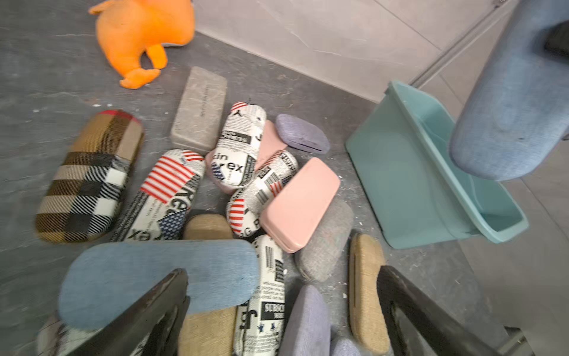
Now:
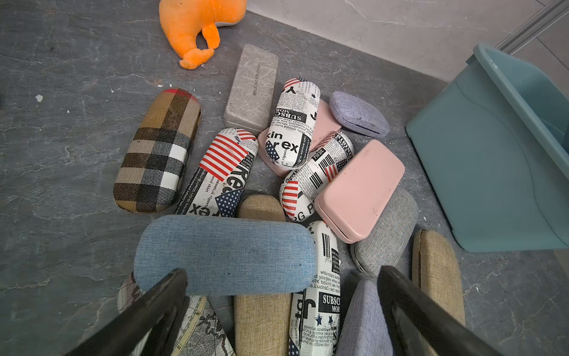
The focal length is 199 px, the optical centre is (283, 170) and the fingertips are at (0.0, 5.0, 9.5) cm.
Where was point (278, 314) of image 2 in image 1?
[222, 329]
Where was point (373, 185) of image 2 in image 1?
[312, 198]
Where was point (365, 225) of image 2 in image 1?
[304, 234]
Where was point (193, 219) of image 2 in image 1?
[130, 245]
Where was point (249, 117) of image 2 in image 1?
[196, 138]
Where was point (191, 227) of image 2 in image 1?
[128, 254]
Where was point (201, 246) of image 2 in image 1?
[139, 271]
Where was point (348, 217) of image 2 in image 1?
[289, 229]
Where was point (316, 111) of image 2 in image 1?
[262, 133]
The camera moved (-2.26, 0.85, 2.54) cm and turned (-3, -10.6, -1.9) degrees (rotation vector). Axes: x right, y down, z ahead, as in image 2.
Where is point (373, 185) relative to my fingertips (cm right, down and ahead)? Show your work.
In image 1: (312, 198)
Lens distortion: small
With the camera's turn undone = (312, 198) rotated by (3, 10.6, 1.9) degrees = (350, 190)
Shift in x = 350 − 373 = -23 px
Pixels from centre = 350 − 283 = 67 px
Depth = (focal length × move right − pixels from centre × move ahead) ÷ shift = (199 × (-2.26) − 67 × 2.54) ÷ (-23) = (-449.74 − 170.18) ÷ (-23) = -619.92 ÷ (-23) = 27.0 cm
Right of the camera = (x − centre x) × depth ÷ focal length = (373 − 283) × 27.0 ÷ 199 = 12.2 cm
Down from the camera = (y − centre y) × depth ÷ focal length = (185 − 170) × 27.0 ÷ 199 = 2.0 cm
Offset = (right, down, depth) − fingertips = (12.2, 2.0, 27.0) − (0.0, 5.0, 9.5) = (12.2, -3.0, 17.5) cm
Between the fingers? no
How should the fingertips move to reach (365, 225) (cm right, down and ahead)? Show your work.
In image 1: (304, 234)
Lens distortion: small
With the camera's turn undone = (304, 234) rotated by (3, 10.6, 1.9) degrees = (340, 226)
Shift in x = 340 − 365 = -25 px
Pixels from centre = 340 − 283 = 57 px
Depth = (focal length × move right − pixels from centre × move ahead) ÷ shift = (199 × (-2.26) − 57 × 2.54) ÷ (-25) = (-449.74 − 144.78) ÷ (-25) = -594.52 ÷ (-25) = 23.8 cm
Right of the camera ≈ 9.8 cm
Down from the camera ≈ 6.1 cm
Offset = (right, down, depth) − fingertips = (9.8, 6.1, 23.8) − (0.0, 5.0, 9.5) = (9.8, 1.1, 14.3) cm
Between the fingers? no
